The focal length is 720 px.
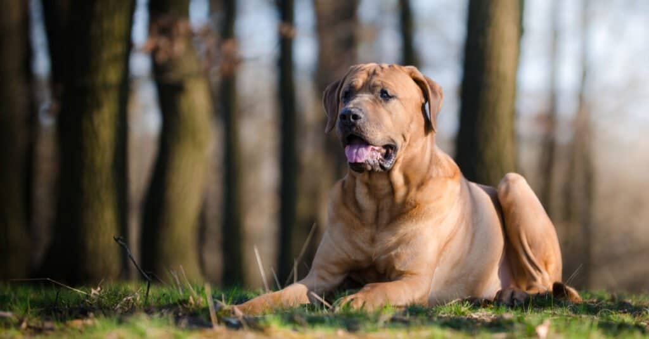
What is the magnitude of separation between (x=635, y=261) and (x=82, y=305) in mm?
20647

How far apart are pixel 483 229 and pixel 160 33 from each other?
6.72 metres

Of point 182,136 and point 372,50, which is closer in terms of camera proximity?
point 182,136

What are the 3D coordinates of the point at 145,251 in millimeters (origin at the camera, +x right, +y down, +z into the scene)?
(-2707, 1236, 10922)

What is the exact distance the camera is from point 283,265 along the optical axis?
13828mm

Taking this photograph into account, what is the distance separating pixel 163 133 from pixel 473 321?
7.55 metres

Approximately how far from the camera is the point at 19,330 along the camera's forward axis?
3.72 meters

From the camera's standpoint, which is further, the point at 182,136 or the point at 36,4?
the point at 36,4

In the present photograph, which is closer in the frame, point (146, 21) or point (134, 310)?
point (134, 310)

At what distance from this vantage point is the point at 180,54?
36.0 ft

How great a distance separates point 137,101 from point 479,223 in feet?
58.2

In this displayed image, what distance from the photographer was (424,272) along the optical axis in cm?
511

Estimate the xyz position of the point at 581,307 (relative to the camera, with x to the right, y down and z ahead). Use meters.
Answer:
(1.85, 0.99, 5.20)

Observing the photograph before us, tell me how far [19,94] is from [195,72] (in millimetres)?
2508

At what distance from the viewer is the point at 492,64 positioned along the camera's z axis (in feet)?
26.0

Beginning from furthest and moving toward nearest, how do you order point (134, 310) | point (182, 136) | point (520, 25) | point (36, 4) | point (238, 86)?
point (238, 86)
point (36, 4)
point (182, 136)
point (520, 25)
point (134, 310)

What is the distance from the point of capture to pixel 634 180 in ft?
82.9

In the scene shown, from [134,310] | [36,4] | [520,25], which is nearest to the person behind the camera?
[134,310]

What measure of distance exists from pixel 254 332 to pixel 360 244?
1.88 metres

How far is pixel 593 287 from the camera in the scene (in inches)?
733

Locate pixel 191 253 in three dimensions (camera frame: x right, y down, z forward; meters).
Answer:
(-2.01, 1.28, 10.95)

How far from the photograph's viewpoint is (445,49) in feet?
64.4

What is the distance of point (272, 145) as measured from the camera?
91.7 ft
